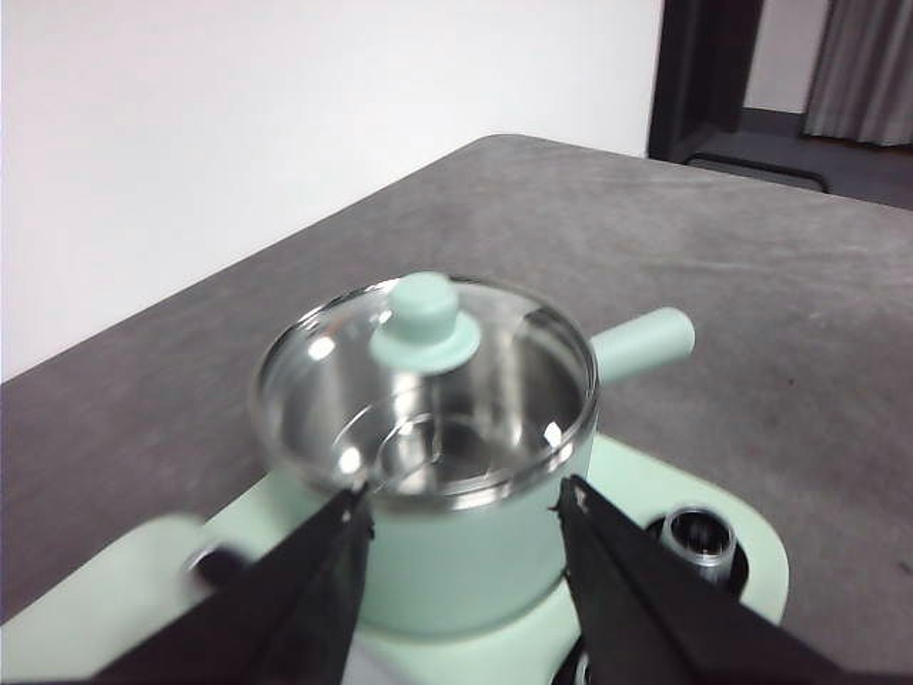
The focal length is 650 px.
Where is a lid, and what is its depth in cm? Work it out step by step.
Position in the image: (454, 356)
Endpoints: (253, 386), (594, 394)
Size in pixels = sqrt((594 - 253)^2 + (394 - 386)^2) = 341 px
Real size: about 15.8 cm
Distance from the camera = focal length * real size / size in pixels = 650 * 15.8 / 341 = 30.1 cm
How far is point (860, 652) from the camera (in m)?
0.33
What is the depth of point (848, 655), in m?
0.33
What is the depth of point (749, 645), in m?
0.07
